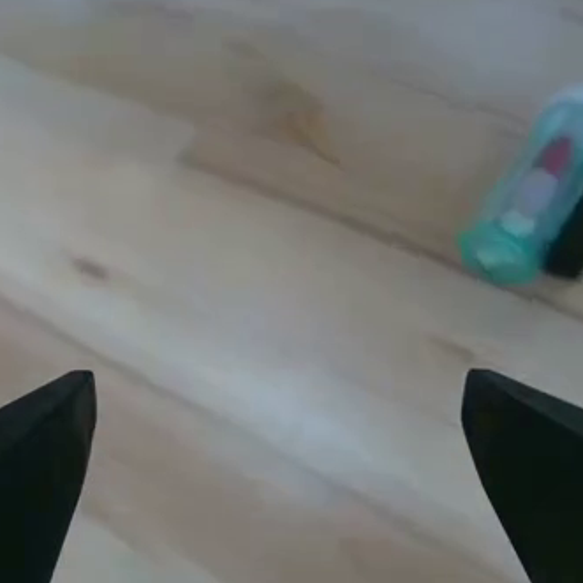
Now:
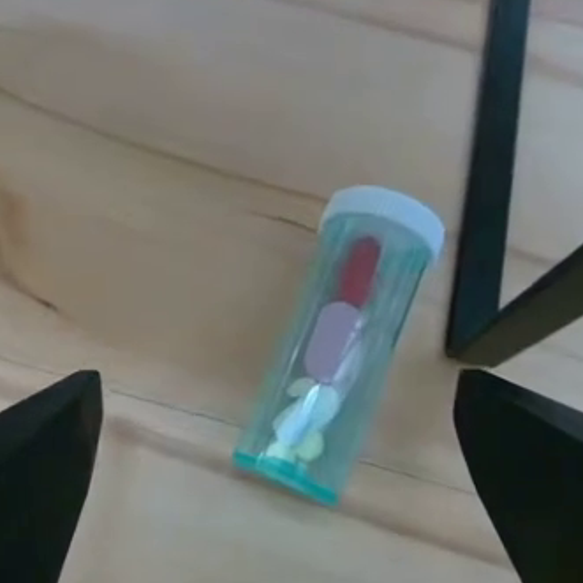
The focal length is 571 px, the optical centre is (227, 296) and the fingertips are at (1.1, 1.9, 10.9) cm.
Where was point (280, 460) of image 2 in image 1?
[510, 232]
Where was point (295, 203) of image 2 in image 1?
[507, 120]
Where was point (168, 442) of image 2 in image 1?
[409, 241]
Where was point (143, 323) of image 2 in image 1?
[395, 176]
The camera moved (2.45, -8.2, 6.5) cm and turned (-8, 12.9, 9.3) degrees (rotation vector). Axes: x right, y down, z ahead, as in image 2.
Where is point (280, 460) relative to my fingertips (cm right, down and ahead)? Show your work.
Same point in image 1: (510, 232)
Lens distortion: small
With the camera's turn undone = (510, 232) rotated by (8, -12.9, -9.3) degrees = (351, 125)
Disparity in y = 125 - 460 = -335 px
Pixels from centre = 125 - 296 = -171 px
Depth = (focal length * move down - pixels from centre * move ahead) / disparity = (571 * (-8.2) - (-171) * 6.5) / (-335) = (-4682.2 - (-1111.5)) / (-335) = -3570.7 / (-335) = 10.7 cm
Right of the camera = (x - centre x) * depth / focal length = (280 - 227) * 10.7 / 571 = 1.0 cm
Down from the camera = (y - centre y) * depth / focal length = (460 - 296) * 10.7 / 571 = 3.1 cm
Offset = (right, down, depth) - fingertips = (1.0, 3.1, 10.7) - (1.1, 1.9, 10.9) = (-0.1, 1.2, -0.2) cm
Would the fingertips close on that exact spot? maybe
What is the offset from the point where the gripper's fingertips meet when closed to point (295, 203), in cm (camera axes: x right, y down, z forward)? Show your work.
Same point in image 1: (507, 120)
Lens distortion: small
With the camera's turn undone = (507, 120) rotated by (8, -12.9, -9.3) degrees = (336, 13)
Disparity in y = 13 - 203 = -190 px
Pixels from centre = 13 - 296 = -283 px
Depth = (focal length * move down - pixels from centre * move ahead) / disparity = (571 * (-8.2) - (-283) * 6.5) / (-190) = (-4682.2 - (-1839.5)) / (-190) = -2842.7 / (-190) = 15.0 cm
Right of the camera = (x - centre x) * depth / focal length = (295 - 227) * 15.0 / 571 = 1.8 cm
Down from the camera = (y - centre y) * depth / focal length = (203 - 296) * 15.0 / 571 = -2.4 cm
Offset = (right, down, depth) - fingertips = (1.8, -2.4, 15.0) - (1.1, 1.9, 10.9) = (0.7, -4.3, 4.1) cm
Would the fingertips close on that exact spot? no
